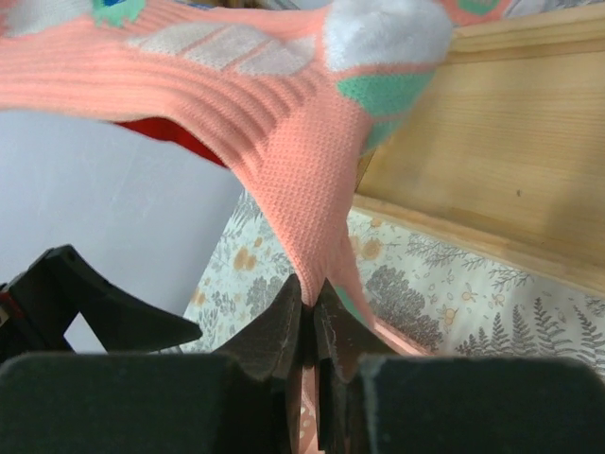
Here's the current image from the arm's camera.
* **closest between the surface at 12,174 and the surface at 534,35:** the surface at 534,35
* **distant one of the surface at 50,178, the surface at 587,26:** the surface at 50,178
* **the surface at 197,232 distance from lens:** 892 millimeters
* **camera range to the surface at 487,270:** 393 millimeters
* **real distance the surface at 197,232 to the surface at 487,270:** 645 millimeters
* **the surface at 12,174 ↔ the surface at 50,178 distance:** 55 millimeters
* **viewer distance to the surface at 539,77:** 417 millimeters
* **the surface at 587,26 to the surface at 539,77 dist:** 64 millimeters
